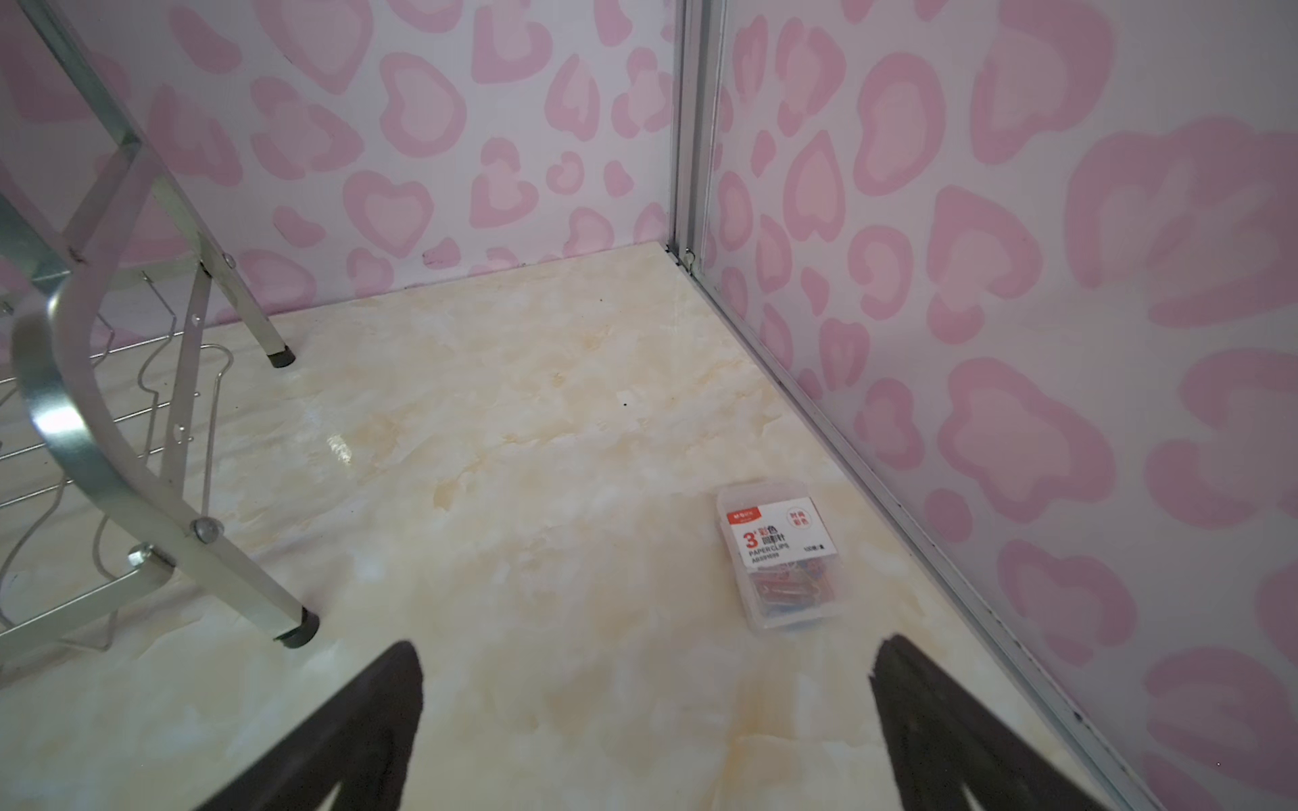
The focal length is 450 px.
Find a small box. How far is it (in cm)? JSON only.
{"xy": [786, 559], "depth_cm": 22.6}
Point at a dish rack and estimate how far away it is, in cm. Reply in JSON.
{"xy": [155, 511], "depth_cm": 15.8}
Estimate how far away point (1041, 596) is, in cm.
25.3
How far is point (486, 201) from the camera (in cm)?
44.7
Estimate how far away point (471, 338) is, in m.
0.384
